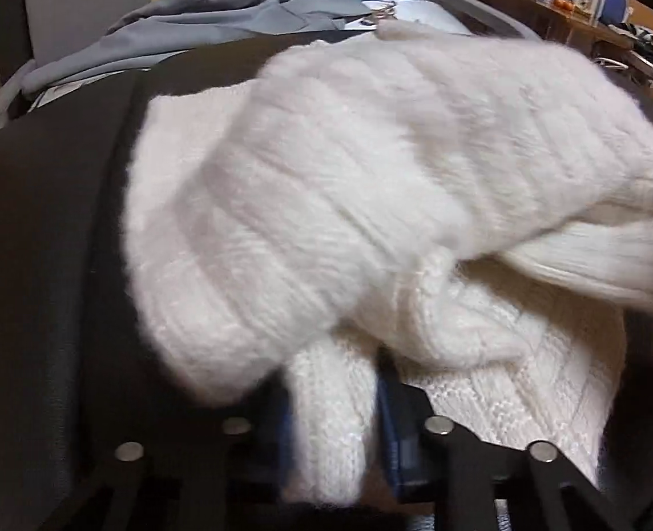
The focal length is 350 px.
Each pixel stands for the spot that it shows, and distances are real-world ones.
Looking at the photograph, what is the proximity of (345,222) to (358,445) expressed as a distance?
6.0cm

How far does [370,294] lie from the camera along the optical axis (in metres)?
0.090

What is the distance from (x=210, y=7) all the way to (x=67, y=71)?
0.345 m

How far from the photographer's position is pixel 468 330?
0.309ft

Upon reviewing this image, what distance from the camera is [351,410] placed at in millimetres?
91

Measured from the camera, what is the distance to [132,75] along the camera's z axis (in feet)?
1.008

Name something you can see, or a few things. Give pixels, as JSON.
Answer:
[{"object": "white knit sweater", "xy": [371, 186]}, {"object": "black round table", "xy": [29, 221]}]

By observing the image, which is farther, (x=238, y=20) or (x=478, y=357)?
(x=238, y=20)

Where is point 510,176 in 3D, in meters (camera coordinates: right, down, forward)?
(0.051, -0.025, 0.086)

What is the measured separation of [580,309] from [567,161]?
0.066m

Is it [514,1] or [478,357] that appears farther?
[514,1]

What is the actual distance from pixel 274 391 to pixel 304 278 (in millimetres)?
33

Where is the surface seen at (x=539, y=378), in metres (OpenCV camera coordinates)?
(0.074, 0.040, 0.102)

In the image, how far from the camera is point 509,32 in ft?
1.818

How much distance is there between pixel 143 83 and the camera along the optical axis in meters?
0.290

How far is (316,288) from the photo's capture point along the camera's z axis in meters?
0.084

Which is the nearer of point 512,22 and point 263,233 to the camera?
point 263,233

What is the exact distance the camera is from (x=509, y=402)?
0.322ft
